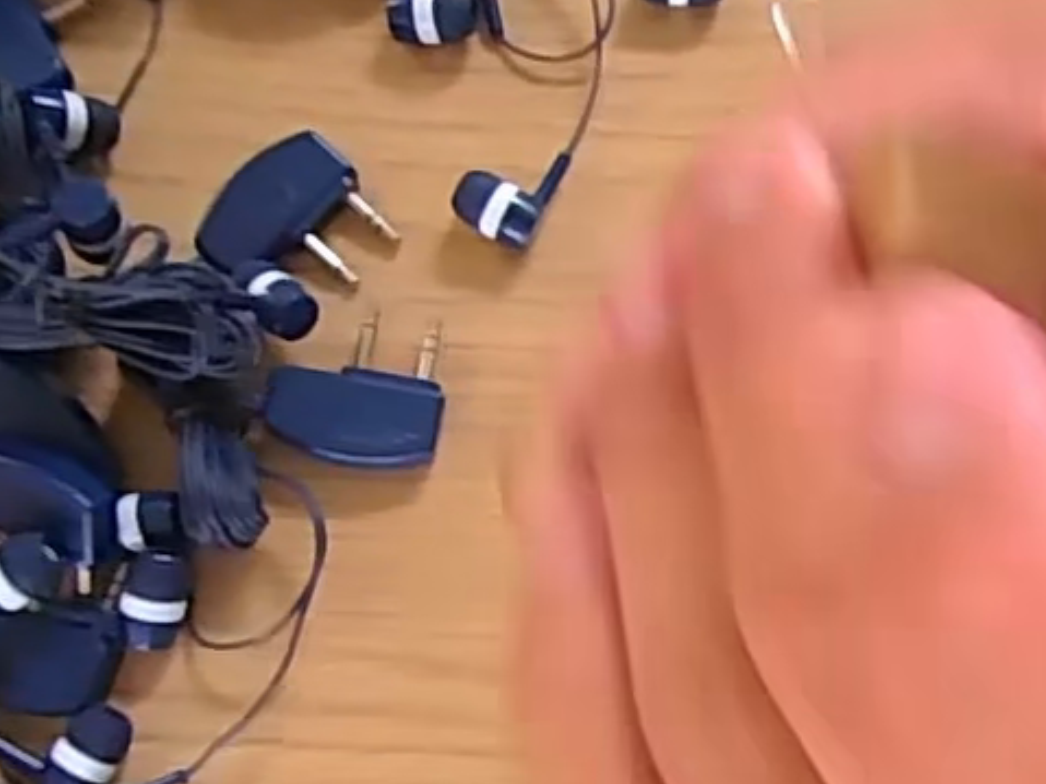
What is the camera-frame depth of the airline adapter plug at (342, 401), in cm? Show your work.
Edge pixels: (264, 398), (445, 398)
Physical size across the line of sight ≈ 3.7 cm
Size in the image = 445 − 264 = 181 px
Focal length ≈ 1270 px
Depth = focal length × physical size / size in the image = 1270 × 3.7 / 181 = 26.0 cm
